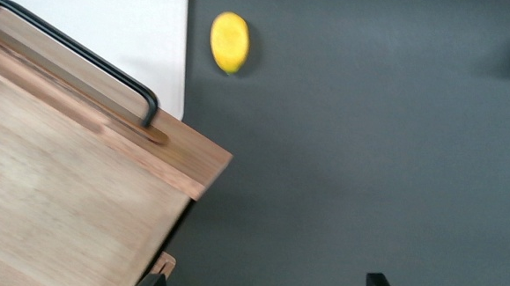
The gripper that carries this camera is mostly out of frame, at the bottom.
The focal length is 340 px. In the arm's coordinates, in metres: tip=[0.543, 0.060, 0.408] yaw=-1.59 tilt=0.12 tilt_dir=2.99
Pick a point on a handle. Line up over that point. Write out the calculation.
Handle: at (14, 8)
Going straight down, the gripper lands at: (283, 132)
Gap right in the image ≈ -0.179 m
Gap up in the image ≈ 0.142 m
Image right, in the arm's axes = (cos(yaw), sin(yaw)) = (cos(-1.59), sin(-1.59)) = (-0.019, -1.000)
Image up, in the arm's axes = (-sin(yaw), cos(yaw)) = (1.000, -0.019)
Move = gap right * image right + gap up * image up = -0.179 * (-0.019, -1.000) + 0.142 * (1.000, -0.019) = (0.145, 0.176) m
Goal = tip + move = (0.543, 0.060) + (0.145, 0.176) = (0.688, 0.236) m
Distance to move = sqrt(0.145^2 + 0.176^2) = 0.228 m
Already lined up (within 0.02 m)? 0.228 >= 0.02, so no
